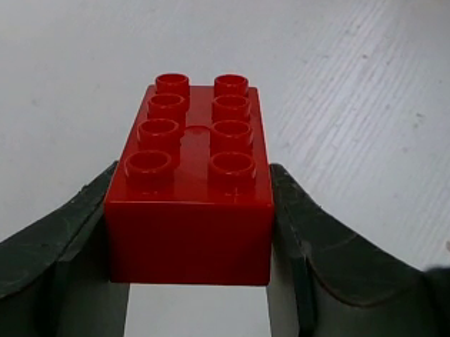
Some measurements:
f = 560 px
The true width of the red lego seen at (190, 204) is 3 cm.
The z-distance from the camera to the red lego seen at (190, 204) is 10 cm.
